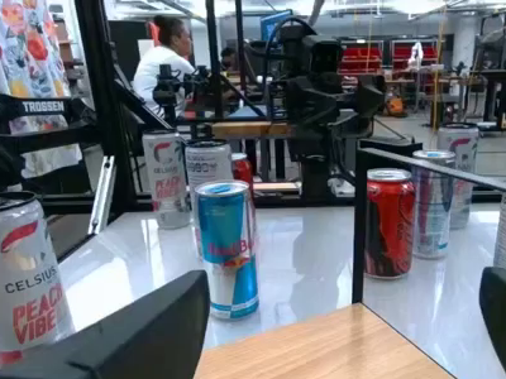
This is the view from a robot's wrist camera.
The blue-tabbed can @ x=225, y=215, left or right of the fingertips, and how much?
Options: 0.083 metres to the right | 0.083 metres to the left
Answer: 0.083 metres to the left
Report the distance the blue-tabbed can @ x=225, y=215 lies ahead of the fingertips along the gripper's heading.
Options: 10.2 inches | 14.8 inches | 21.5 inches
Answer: 10.2 inches
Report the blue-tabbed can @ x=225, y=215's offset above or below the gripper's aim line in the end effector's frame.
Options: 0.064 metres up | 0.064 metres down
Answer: 0.064 metres down
